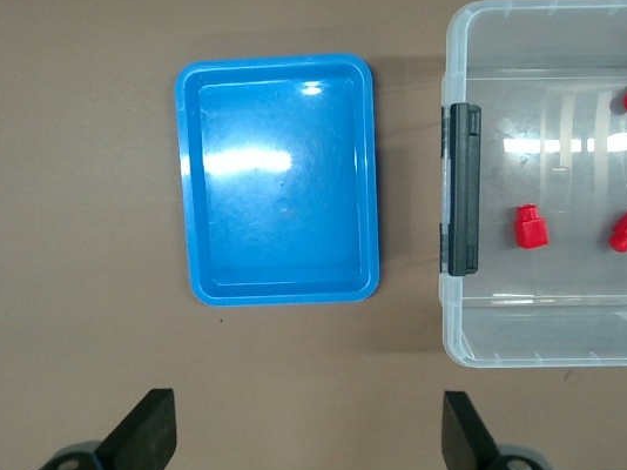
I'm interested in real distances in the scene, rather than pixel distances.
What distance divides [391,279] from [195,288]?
278 mm

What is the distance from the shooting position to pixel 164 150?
0.652 meters

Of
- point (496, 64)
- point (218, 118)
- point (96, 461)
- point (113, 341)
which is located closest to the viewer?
point (96, 461)

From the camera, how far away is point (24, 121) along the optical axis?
2.169 ft

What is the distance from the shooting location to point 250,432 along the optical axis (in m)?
0.684

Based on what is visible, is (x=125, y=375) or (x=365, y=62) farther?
(x=125, y=375)

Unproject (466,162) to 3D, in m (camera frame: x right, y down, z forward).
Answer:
(0.157, -0.074, 0.459)

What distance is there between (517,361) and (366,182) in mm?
289

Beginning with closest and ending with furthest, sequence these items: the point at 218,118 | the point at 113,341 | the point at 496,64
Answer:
the point at 496,64, the point at 218,118, the point at 113,341

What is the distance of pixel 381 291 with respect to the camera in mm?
650

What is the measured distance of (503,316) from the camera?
627 millimetres

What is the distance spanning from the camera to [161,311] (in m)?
0.675

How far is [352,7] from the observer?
61.5 cm

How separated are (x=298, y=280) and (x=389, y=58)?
33.2 cm

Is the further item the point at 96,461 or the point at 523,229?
the point at 523,229

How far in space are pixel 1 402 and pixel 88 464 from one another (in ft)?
2.488

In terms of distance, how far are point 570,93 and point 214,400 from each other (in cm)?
66.8

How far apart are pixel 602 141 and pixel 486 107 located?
167 millimetres

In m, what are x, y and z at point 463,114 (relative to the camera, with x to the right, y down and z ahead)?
(0.150, -0.120, 0.450)

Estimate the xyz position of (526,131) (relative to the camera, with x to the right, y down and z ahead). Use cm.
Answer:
(29.2, -14.3, 61.0)

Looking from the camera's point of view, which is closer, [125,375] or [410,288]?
[410,288]

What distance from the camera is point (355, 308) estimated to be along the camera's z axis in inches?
25.80

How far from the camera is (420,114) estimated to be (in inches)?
24.50
